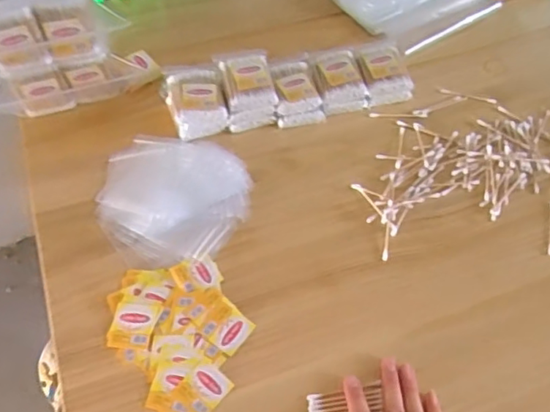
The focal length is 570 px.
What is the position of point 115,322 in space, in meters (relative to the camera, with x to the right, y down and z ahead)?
(-0.153, 0.113, 0.559)

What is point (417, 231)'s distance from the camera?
0.608 metres

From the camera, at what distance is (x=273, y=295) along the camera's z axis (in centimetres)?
57.5

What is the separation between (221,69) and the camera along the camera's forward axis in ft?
2.237

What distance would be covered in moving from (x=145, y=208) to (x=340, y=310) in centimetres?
23.5

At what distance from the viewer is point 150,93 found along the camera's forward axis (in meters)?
0.722

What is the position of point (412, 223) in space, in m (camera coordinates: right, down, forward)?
(0.151, 0.019, 0.614)

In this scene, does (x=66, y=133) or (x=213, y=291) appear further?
(x=66, y=133)

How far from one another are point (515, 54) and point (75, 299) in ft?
2.085

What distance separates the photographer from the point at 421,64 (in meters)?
0.743

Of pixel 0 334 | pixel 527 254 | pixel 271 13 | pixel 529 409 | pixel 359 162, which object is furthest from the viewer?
pixel 0 334

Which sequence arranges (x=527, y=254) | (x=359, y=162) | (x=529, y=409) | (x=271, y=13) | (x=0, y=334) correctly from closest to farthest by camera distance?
(x=529, y=409) → (x=527, y=254) → (x=359, y=162) → (x=271, y=13) → (x=0, y=334)

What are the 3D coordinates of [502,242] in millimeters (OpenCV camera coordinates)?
(246, 40, 599)

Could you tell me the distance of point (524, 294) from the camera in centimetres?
56.8

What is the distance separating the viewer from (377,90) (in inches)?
27.22

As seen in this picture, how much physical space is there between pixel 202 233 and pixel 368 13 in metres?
0.402

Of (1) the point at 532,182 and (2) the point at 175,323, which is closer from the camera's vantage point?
(2) the point at 175,323

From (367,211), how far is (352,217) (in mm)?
18

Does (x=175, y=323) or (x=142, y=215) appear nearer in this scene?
(x=175, y=323)

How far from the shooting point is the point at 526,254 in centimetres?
59.3

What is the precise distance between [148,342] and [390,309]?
0.773 feet

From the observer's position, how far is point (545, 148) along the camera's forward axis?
666 mm

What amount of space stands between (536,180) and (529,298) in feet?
0.497
